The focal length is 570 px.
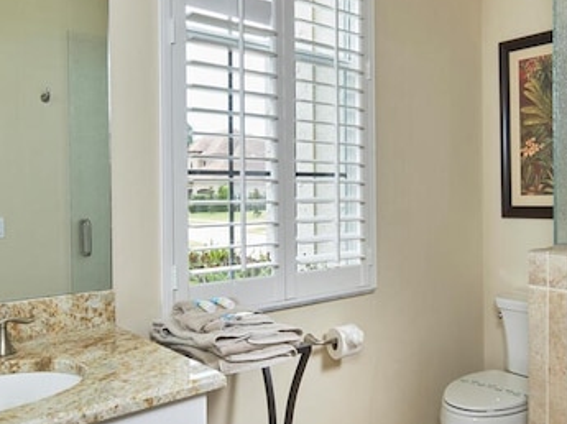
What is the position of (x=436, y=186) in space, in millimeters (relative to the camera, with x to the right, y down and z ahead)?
(705, -116, 2542)

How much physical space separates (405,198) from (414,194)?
6 cm

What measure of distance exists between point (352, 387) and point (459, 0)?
6.07ft

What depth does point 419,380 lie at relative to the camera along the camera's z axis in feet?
8.14

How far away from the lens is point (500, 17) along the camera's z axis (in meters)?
2.70

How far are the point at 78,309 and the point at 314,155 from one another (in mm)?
963

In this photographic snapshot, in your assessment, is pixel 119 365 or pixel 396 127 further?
pixel 396 127

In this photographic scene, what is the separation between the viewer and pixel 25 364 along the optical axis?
139 cm

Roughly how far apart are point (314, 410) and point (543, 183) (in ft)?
4.68

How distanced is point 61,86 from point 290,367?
1.16m

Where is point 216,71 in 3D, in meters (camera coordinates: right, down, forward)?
(-0.20, -0.44, 1.88)

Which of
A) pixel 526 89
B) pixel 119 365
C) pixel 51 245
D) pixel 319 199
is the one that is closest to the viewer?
pixel 119 365

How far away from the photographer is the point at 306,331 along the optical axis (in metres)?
2.11

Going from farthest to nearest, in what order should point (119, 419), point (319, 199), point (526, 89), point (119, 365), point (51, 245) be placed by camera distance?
1. point (526, 89)
2. point (319, 199)
3. point (51, 245)
4. point (119, 365)
5. point (119, 419)

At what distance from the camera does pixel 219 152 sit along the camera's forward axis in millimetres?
1888

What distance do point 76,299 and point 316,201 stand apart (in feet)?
2.83

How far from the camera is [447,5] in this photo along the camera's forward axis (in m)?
2.60

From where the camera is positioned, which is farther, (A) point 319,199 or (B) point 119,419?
(A) point 319,199

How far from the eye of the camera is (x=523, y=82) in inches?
101

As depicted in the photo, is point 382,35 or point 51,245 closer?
point 51,245

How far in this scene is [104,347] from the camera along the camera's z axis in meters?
1.49

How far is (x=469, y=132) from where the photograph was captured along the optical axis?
2.70m

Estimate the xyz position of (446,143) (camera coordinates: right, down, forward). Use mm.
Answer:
(764, -318, 2588)
